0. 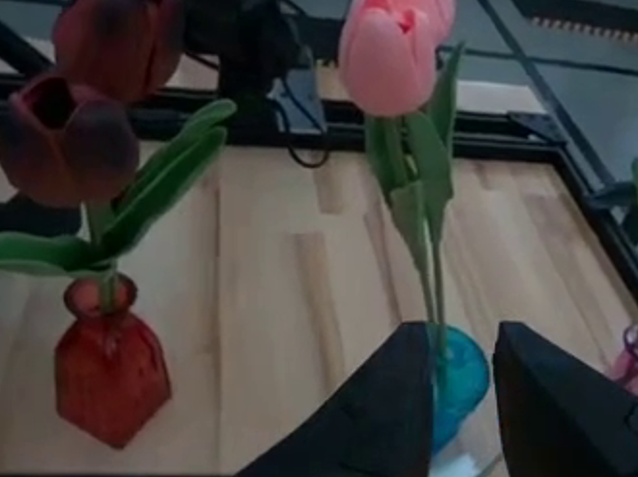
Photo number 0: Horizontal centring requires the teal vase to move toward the left.
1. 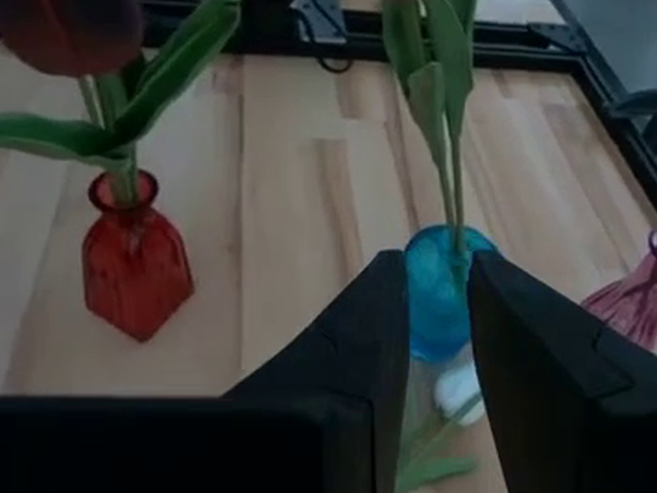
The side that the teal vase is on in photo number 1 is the right.
